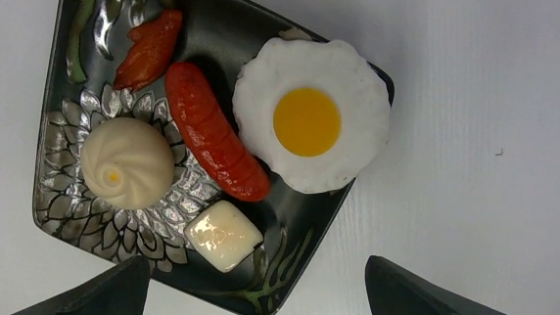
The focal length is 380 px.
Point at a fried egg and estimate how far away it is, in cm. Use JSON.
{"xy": [311, 103], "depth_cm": 21.2}
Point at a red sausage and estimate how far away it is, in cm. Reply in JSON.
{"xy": [205, 128], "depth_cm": 21.9}
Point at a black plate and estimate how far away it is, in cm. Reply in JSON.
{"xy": [227, 29], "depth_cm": 21.2}
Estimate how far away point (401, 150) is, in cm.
24.3
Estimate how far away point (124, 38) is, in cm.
22.0
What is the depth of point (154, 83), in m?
0.24
